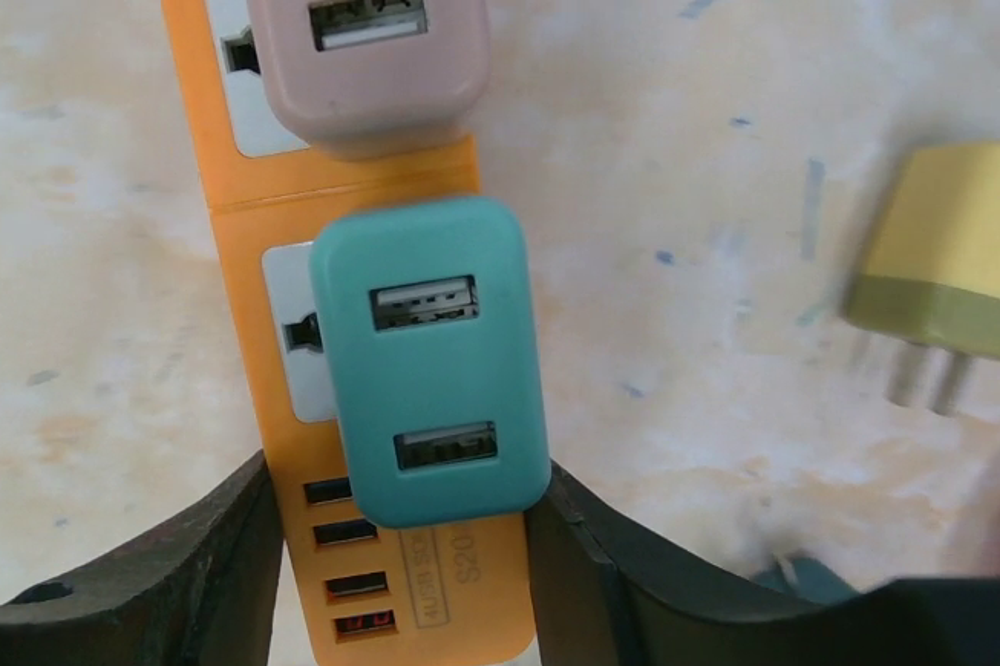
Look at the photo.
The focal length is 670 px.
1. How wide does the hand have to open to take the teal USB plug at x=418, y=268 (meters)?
roughly 0.024 meters
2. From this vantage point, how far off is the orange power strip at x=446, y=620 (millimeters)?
roughly 138 millimeters
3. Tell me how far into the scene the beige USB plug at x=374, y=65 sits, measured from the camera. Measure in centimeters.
roughly 7.0 centimeters
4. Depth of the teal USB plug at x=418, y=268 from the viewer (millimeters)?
roughly 75 millimeters
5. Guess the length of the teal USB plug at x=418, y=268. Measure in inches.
roughly 1.5 inches
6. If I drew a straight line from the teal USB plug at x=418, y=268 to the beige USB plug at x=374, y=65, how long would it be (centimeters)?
roughly 2.2 centimeters
